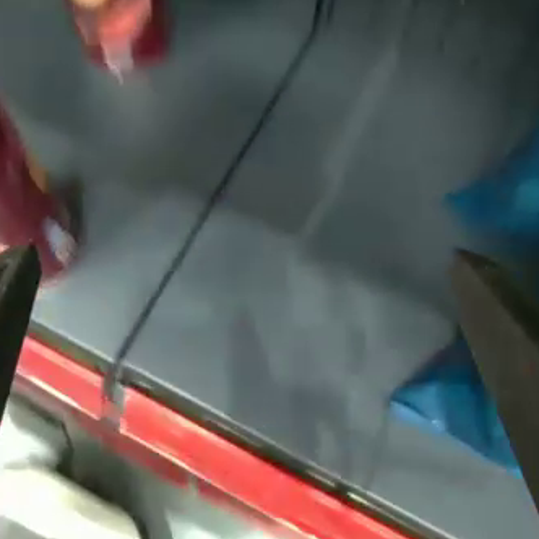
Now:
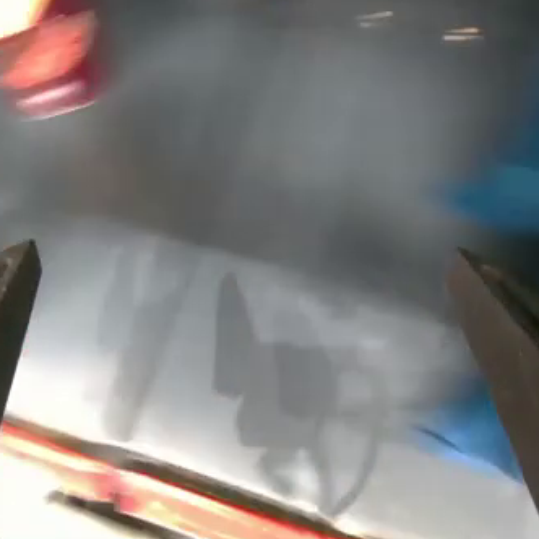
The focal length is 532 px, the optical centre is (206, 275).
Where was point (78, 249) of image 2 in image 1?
[112, 197]
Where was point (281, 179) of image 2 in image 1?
[306, 163]
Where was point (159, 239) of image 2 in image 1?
[186, 199]
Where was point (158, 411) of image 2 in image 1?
[161, 349]
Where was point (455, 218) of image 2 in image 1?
[460, 221]
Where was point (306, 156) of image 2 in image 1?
[332, 146]
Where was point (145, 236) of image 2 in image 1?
[174, 194]
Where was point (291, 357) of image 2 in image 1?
[289, 321]
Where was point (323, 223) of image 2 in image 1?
[338, 207]
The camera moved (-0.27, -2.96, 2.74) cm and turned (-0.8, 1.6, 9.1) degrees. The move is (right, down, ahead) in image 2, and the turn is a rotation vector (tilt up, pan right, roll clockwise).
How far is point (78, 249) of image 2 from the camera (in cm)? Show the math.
Same point in image 1: (112, 197)
Lens distortion: small
Corrected for the turn = (112, 197) rotated by (0.8, -1.6, -9.1) degrees = (85, 206)
Disparity in y = 206 - 249 = -43 px
Pixels from centre = 206 - 275 = -69 px
Depth = (focal length × move down - pixels from centre × move ahead) / disparity = (532 × (-2.96) - (-69) × 2.74) / (-43) = (-1574.72 - (-189.06)) / (-43) = -1385.66 / (-43) = 32.2 cm
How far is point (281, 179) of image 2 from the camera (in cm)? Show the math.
Same point in image 1: (306, 163)
Lens distortion: small
Corrected for the turn = (306, 163) rotated by (0.8, -1.6, -9.1) degrees = (272, 143)
Disparity in y = 143 - 179 = -36 px
Pixels from centre = 143 - 275 = -132 px
Depth = (focal length × move down - pixels from centre × move ahead) / disparity = (532 × (-2.96) - (-132) × 2.74) / (-36) = (-1574.72 - (-361.68)) / (-36) = -1213.04 / (-36) = 33.7 cm
